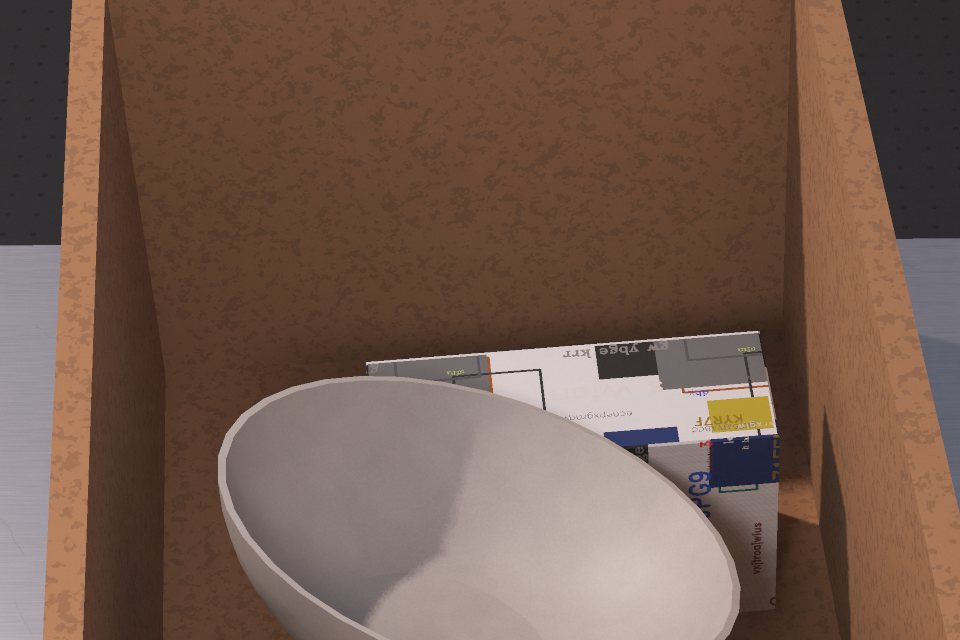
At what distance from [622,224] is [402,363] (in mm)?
150

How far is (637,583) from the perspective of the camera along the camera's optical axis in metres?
1.229

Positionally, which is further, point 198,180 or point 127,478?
point 198,180

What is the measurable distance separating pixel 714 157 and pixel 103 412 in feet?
1.090

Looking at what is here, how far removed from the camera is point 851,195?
1.189 meters

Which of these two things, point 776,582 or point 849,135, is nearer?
point 849,135

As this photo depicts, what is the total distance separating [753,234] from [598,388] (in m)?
0.159

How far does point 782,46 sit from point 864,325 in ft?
0.665

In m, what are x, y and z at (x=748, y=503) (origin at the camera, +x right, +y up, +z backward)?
(0.106, -0.072, -1.288)

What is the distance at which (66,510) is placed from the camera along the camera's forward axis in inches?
43.01

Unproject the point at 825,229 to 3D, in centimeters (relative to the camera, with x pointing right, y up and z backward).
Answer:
(13.4, 3.5, -126.9)

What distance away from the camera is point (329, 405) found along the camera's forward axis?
1.236 m

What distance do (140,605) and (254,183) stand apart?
210 mm

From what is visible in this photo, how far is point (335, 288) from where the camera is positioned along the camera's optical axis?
142.0 cm

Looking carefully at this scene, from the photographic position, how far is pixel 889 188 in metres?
2.432

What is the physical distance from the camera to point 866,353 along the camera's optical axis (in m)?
1.176

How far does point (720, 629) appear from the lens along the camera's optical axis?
1.162m

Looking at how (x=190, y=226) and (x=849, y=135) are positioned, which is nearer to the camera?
(x=849, y=135)

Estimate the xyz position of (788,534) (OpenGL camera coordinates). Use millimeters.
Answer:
(128, -89, -1364)

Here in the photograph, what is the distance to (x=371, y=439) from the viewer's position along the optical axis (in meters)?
1.248

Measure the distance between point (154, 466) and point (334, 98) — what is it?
17.0cm
